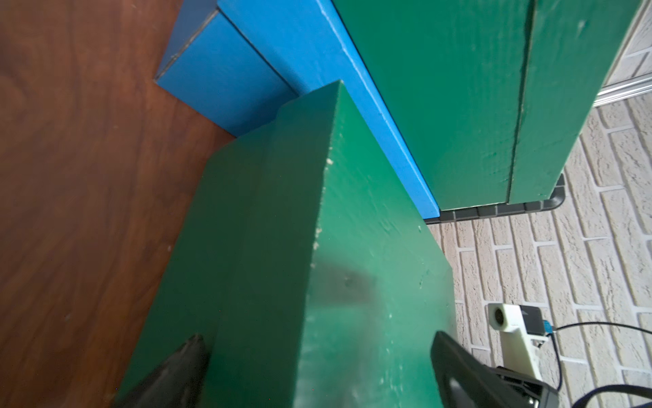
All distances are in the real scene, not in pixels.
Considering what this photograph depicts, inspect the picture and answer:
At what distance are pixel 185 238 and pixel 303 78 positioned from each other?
11.7 centimetres

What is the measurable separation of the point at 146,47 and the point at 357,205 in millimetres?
166

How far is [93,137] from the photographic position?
0.404 ft

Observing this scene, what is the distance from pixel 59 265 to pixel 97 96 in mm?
85

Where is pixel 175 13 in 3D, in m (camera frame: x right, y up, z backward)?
(-0.105, 0.132, -0.164)

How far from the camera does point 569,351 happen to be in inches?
22.33

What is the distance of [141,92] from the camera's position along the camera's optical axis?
0.143 meters

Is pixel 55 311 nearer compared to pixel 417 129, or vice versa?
pixel 55 311

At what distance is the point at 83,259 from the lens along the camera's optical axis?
0.115 meters

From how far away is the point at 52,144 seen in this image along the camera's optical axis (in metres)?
0.111

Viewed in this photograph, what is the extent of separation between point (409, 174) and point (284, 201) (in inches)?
6.44

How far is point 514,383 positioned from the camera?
0.763 feet

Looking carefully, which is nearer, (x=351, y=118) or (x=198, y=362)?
(x=198, y=362)

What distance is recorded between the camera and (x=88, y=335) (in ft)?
0.373

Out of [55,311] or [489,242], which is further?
[489,242]

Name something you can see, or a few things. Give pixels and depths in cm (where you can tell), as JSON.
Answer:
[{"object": "blue shoebox", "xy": [247, 64], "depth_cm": 12.7}, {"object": "side wall", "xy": [258, 272]}]

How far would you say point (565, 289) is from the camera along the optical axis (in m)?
0.564

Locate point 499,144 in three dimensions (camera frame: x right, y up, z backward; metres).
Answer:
(0.142, 0.048, -0.182)
